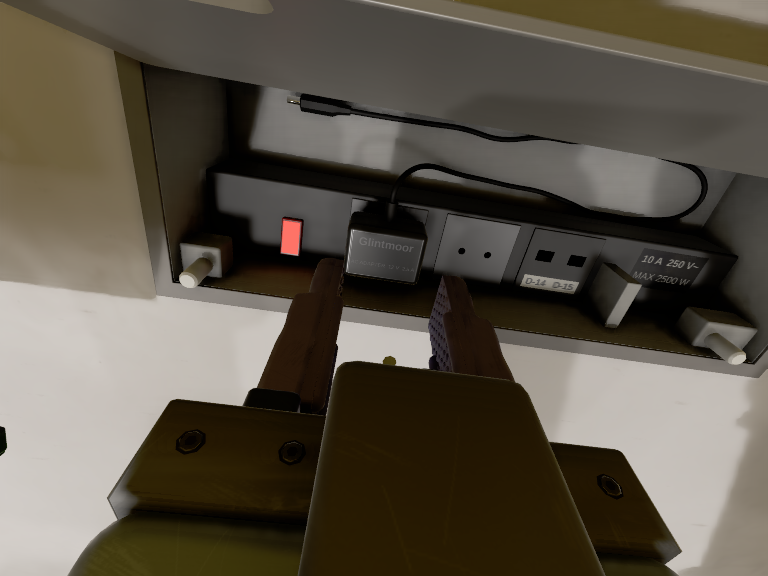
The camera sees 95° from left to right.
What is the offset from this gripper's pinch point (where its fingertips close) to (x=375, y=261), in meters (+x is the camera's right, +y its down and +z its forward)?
(-0.007, -0.019, 0.065)

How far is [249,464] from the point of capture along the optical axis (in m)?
0.06

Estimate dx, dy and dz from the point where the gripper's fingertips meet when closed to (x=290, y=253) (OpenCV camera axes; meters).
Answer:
(-0.067, -0.027, 0.088)

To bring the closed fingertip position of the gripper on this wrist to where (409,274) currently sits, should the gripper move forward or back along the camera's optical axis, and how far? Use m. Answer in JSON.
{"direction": "forward", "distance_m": 0.069}

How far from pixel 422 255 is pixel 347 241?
0.156ft

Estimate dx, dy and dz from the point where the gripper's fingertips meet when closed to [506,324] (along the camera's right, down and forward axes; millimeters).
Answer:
(77, 21, 71)

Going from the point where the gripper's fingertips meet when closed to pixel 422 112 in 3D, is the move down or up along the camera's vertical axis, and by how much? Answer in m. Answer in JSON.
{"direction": "up", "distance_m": 0.081}

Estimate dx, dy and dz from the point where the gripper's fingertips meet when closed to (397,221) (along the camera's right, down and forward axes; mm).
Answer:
(7, -46, 71)

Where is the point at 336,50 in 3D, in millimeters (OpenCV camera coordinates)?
(-12, -59, 88)

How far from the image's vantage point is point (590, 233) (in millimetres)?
247

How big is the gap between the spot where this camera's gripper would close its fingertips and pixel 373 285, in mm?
88

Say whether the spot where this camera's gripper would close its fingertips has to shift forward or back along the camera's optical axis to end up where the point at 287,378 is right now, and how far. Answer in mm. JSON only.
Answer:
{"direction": "back", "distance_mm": 69}

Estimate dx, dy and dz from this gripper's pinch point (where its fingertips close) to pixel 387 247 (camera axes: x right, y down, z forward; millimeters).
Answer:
(0, -28, 60)

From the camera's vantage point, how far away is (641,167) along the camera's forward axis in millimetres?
265

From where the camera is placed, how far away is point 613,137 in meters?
0.14

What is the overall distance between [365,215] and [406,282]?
2.00 inches

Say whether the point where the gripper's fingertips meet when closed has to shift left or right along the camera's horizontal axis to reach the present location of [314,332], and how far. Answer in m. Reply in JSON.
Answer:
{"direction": "left", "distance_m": 0.023}

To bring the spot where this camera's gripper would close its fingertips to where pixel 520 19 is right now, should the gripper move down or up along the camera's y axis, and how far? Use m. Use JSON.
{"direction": "up", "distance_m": 0.048}

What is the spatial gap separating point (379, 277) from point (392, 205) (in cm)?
4.6

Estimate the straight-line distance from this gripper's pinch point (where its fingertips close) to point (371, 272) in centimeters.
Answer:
7.0
